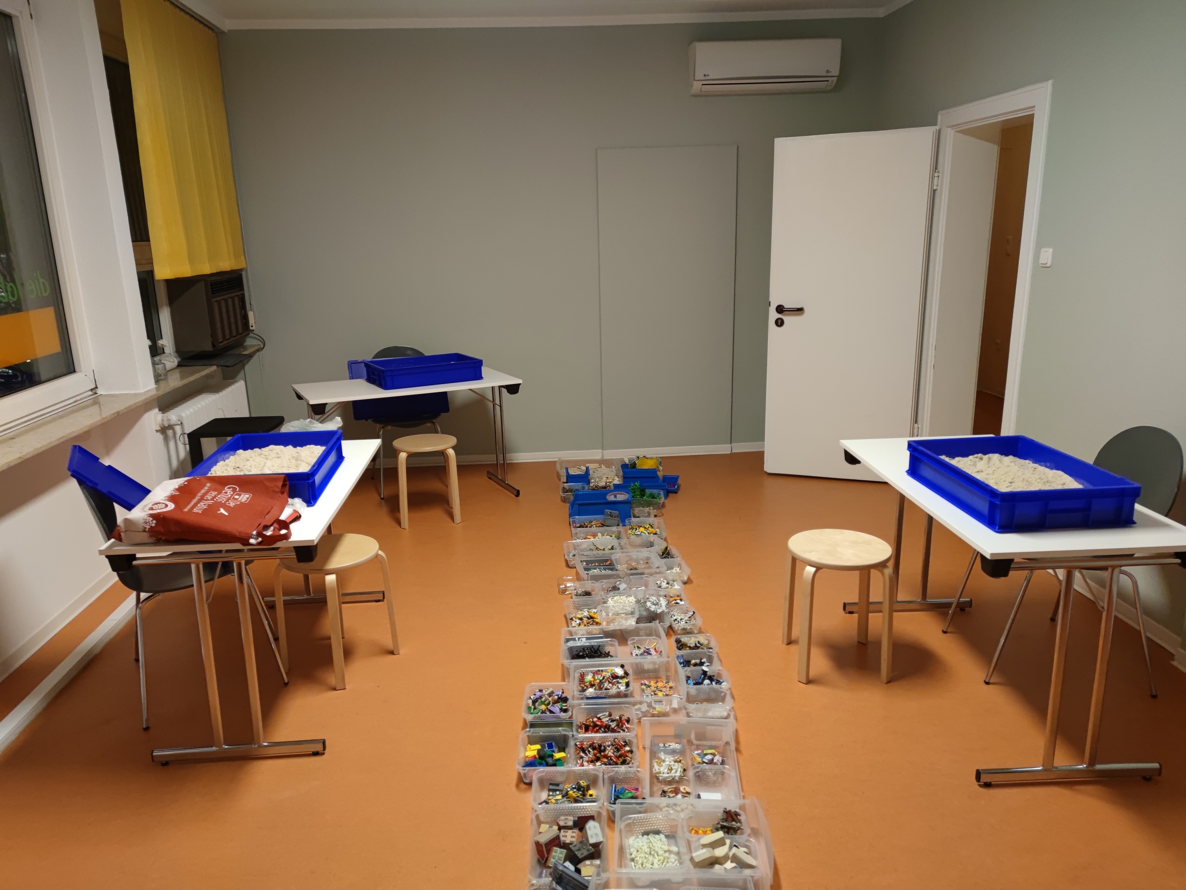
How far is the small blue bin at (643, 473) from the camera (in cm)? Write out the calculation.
Opposite edges: (622, 473), (660, 479)
Physical size ~ 24.3 cm
Apparent size = sqrt((660 - 622)**2 + (479 - 473)**2) = 38 px
Focal length ~ 820 px
Distance = focal length * physical size / apparent size = 820 * 24.3 / 38 = 524.4 cm
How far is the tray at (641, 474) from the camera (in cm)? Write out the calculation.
Opposite edges: (622, 473), (660, 478)
Physical size ~ 24.0 cm
Apparent size = sqrt((660 - 622)**2 + (478 - 473)**2) = 38 px
Distance = focal length * physical size / apparent size = 820 * 24.0 / 38 = 517.9 cm
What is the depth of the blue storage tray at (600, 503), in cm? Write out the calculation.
Opposite edges: (570, 501), (631, 507)
Physical size ~ 34.4 cm
Apparent size = sqrt((631 - 570)**2 + (507 - 501)**2) = 61 px
Distance = focal length * physical size / apparent size = 820 * 34.4 / 61 = 462.4 cm
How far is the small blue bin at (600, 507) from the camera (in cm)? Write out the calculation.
Opposite edges: (569, 504), (631, 506)
Physical size ~ 35.0 cm
Apparent size = sqrt((631 - 569)**2 + (506 - 504)**2) = 62 px
Distance = focal length * physical size / apparent size = 820 * 35.0 / 62 = 462.9 cm
